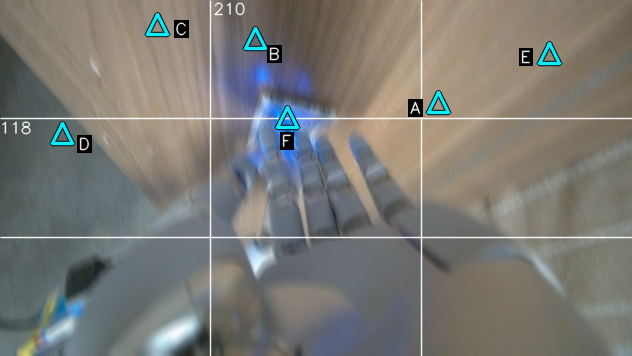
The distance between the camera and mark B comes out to 13.9 cm.
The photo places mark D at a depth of 66.6 cm.
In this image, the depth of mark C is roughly 12.4 cm.
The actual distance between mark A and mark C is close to 23.4 cm.
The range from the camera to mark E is 18.8 cm.
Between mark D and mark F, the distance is 87.1 cm.
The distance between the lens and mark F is 19.3 cm.
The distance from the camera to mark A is 22.0 cm.
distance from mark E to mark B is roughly 24.3 cm
